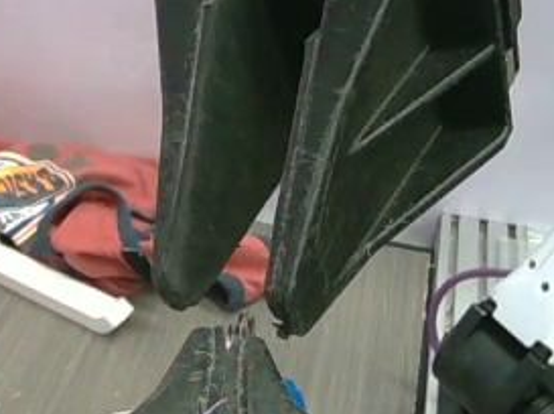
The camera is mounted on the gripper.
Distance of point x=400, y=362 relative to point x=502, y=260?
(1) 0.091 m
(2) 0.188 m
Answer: 2
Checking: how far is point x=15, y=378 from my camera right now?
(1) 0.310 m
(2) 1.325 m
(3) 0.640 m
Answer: 3
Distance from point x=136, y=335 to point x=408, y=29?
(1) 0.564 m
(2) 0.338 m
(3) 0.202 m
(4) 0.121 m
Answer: 1
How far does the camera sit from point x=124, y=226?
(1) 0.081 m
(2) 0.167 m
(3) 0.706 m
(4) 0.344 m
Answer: 3
